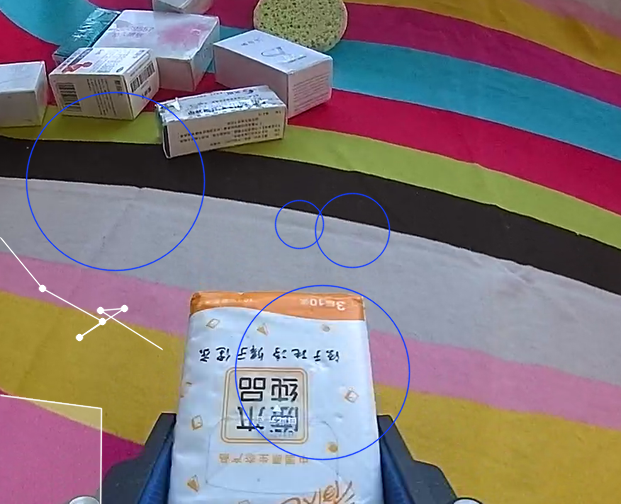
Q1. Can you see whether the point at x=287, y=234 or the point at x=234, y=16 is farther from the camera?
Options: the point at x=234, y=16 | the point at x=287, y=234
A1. the point at x=234, y=16

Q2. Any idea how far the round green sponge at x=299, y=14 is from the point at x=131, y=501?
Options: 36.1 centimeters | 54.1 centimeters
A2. 36.1 centimeters

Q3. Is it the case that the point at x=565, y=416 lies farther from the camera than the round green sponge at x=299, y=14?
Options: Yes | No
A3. No

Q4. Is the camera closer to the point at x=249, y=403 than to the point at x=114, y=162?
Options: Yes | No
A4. Yes

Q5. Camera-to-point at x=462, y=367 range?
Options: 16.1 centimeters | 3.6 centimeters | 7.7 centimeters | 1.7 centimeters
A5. 16.1 centimeters

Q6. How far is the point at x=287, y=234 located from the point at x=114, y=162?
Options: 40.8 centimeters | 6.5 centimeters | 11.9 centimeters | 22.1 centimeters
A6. 11.9 centimeters

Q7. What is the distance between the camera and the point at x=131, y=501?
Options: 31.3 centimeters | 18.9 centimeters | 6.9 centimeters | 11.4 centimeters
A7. 6.9 centimeters

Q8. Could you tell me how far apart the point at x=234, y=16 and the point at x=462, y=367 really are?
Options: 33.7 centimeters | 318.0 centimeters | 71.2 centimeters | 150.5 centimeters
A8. 33.7 centimeters

